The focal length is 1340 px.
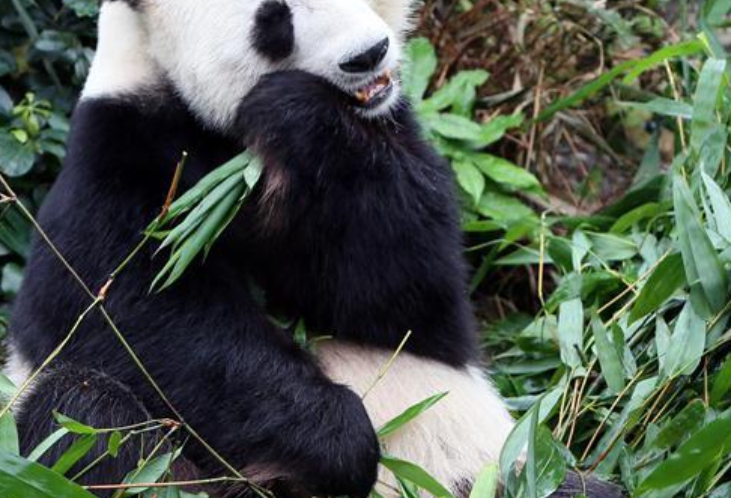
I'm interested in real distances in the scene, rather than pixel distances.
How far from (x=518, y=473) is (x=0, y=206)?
246 centimetres

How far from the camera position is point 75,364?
332 cm

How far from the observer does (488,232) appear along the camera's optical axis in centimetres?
532

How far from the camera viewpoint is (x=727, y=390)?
373 centimetres

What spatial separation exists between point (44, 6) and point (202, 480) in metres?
2.55

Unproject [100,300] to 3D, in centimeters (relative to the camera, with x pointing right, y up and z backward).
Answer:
(-62, -12, -316)

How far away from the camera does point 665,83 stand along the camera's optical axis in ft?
18.5

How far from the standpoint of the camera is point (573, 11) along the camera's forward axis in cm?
574

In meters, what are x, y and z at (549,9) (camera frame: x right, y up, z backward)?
(0.79, 1.03, -5.72)

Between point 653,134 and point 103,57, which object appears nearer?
point 103,57

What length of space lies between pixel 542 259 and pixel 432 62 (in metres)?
1.01

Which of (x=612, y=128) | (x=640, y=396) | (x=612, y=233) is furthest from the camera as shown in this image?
(x=612, y=128)

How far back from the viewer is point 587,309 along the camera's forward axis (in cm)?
449

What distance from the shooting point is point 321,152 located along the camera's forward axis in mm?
3228

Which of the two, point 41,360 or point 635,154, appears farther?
point 635,154

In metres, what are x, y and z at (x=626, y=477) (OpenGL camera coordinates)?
(0.73, -0.64, -3.76)

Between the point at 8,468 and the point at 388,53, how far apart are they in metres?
1.33

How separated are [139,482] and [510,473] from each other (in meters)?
0.89

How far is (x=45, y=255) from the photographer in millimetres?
3460

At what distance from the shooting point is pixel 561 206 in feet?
17.7

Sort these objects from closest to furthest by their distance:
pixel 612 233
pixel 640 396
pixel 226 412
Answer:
pixel 226 412 < pixel 640 396 < pixel 612 233

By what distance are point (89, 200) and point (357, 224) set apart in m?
0.66
